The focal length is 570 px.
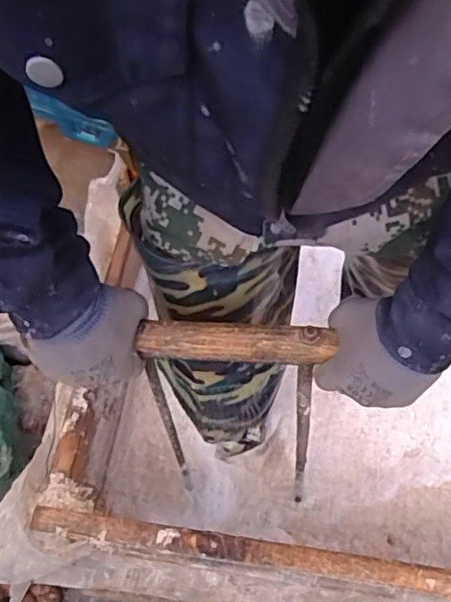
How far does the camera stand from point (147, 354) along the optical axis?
53.7 cm

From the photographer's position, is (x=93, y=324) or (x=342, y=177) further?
(x=93, y=324)

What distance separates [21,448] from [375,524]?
131.5 cm

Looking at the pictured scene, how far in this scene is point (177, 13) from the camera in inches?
8.78

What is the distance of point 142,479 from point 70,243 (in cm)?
66.0

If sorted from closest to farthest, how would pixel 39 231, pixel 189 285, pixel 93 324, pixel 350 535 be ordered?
pixel 39 231 → pixel 93 324 → pixel 189 285 → pixel 350 535

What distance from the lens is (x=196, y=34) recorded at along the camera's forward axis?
227 millimetres

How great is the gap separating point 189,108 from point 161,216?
0.960 ft

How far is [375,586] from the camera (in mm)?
699

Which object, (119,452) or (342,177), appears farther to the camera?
(119,452)

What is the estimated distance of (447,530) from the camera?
944mm

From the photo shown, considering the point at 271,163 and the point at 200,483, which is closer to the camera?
the point at 271,163

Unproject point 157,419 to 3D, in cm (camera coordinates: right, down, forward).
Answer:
(-12.8, 22.6, 105.6)

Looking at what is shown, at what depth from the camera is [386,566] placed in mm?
712

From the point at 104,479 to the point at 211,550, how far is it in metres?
0.324

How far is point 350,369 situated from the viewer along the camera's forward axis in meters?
0.477

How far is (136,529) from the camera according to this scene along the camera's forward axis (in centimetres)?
74.3

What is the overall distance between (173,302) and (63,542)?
15.51 inches

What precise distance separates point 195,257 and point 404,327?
22.3 cm

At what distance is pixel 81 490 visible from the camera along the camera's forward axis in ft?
2.592

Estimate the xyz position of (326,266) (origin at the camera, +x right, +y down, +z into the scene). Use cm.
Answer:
(20.5, -6.5, 117.9)

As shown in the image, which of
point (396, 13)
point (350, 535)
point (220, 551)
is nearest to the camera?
point (396, 13)

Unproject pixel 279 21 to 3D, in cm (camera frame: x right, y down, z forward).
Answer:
(1.7, -8.8, 19.8)
